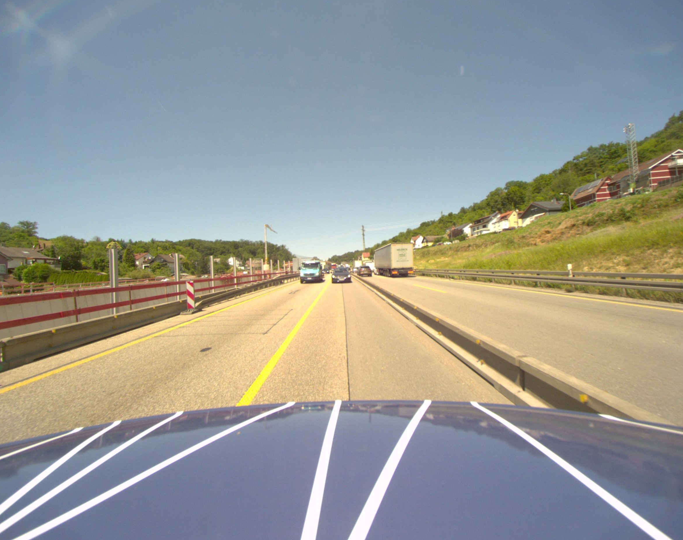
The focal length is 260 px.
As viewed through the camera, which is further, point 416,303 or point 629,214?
point 629,214

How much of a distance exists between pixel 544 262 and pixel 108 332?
23863 mm

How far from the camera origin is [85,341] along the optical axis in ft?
19.4

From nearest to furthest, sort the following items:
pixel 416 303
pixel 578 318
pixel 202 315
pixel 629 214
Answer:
pixel 578 318
pixel 202 315
pixel 416 303
pixel 629 214

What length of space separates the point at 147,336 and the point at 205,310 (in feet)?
13.5

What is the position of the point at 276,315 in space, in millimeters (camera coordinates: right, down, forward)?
(-2295, 1614, 9284)

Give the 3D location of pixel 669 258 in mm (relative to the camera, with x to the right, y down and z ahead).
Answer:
(14989, -551, 12245)

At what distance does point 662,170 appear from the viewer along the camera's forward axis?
5472 cm

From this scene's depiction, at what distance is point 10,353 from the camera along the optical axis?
4.48 m

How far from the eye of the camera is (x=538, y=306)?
365 inches

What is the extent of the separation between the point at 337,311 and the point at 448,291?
26.4ft

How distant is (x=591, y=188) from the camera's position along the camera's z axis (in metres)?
65.5

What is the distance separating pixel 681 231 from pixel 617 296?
25.0ft

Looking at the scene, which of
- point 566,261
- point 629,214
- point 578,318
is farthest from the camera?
point 629,214

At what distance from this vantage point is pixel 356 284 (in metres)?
22.5

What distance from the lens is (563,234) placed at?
3866 centimetres

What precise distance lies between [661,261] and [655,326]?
983cm

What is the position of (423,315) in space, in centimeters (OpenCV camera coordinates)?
(183, 103, 598)

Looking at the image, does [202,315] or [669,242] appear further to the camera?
[669,242]

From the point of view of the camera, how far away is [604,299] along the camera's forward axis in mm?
9902

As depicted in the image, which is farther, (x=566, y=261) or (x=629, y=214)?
(x=629, y=214)

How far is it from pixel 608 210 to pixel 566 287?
36.7m

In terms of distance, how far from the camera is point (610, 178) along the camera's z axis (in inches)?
2501
